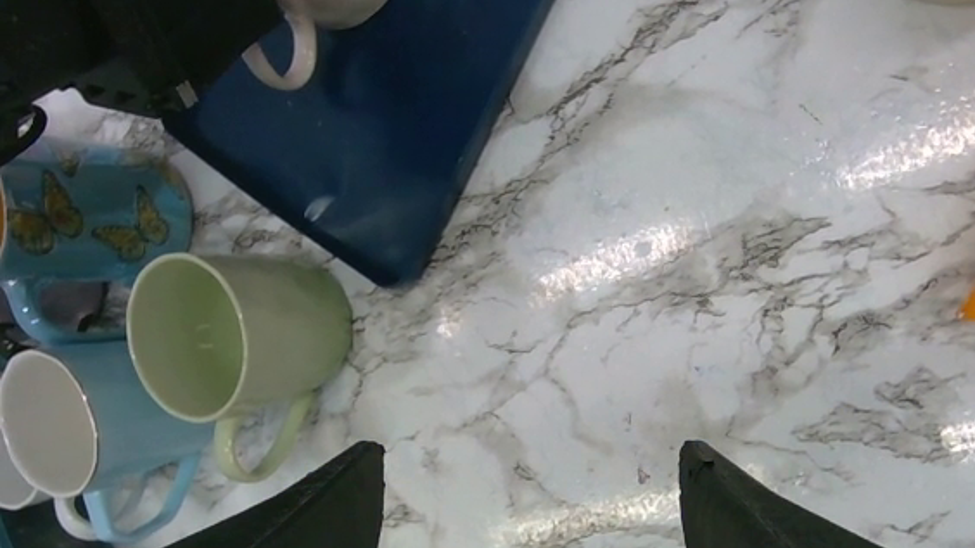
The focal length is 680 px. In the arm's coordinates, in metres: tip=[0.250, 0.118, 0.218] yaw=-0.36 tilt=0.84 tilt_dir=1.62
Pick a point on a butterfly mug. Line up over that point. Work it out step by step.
Butterfly mug: pixel (90, 211)
Going straight down, the gripper lands at: (713, 364)
Offset right in the picture ≈ -0.336 m
Offset up in the picture ≈ 0.085 m
Picture right, in the arm's axes = (cos(yaw), sin(yaw)) = (cos(-0.36), sin(-0.36)) = (0.936, -0.352)
Picture up, in the arm's axes = (-sin(yaw), cos(yaw)) = (0.352, 0.936)
Move = offset right × picture right + offset up × picture up = -0.336 × (0.936, -0.352) + 0.085 × (0.352, 0.936) = (-0.285, 0.198) m
New position = tip + move = (0.250, 0.118) + (-0.285, 0.198) = (-0.035, 0.316) m
Distance to move = √((-0.285)² + 0.198²) = 0.347 m
Lined up to begin with (within 0.02 m)? 0.347 ≥ 0.02, so no
